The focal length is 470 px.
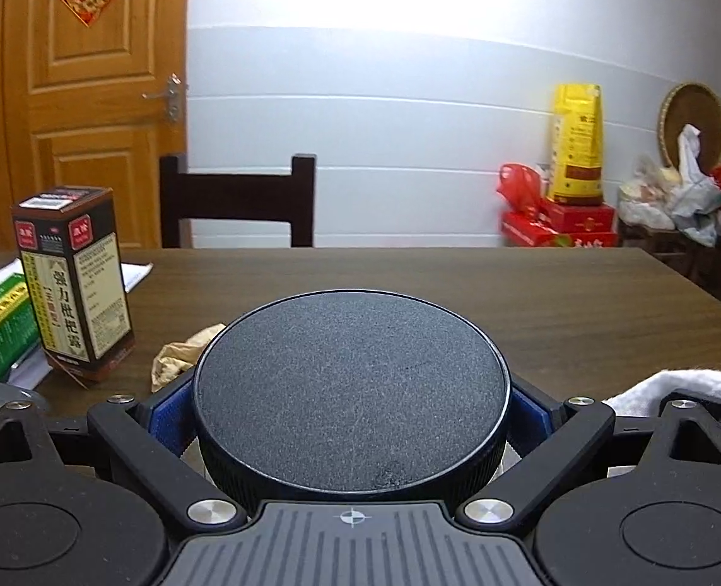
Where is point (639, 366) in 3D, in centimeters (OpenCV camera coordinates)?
(28.3, 7.9, 41.4)

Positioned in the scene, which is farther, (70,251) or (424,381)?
(70,251)

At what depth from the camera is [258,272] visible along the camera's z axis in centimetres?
57.9

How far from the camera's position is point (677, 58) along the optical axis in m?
1.873

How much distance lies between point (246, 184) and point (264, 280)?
0.608 metres

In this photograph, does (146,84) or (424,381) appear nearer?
(424,381)

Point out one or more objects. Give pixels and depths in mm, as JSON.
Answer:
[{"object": "table", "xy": [569, 304], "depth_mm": 537}, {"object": "boxes", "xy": [74, 291], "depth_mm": 318}]

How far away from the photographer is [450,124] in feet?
6.266

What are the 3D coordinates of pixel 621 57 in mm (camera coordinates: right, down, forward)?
(1298, -1130, 1849)

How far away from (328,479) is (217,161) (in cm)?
193.4

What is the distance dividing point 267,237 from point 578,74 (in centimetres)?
163.9

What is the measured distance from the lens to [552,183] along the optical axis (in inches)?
75.44

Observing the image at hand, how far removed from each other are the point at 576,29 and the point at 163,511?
2357 mm

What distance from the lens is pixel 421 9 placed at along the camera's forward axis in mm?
1678

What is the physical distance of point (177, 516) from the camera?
2.46 inches

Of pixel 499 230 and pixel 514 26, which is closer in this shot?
pixel 514 26

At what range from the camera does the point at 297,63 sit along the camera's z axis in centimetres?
171.5

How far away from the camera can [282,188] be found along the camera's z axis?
1102 mm
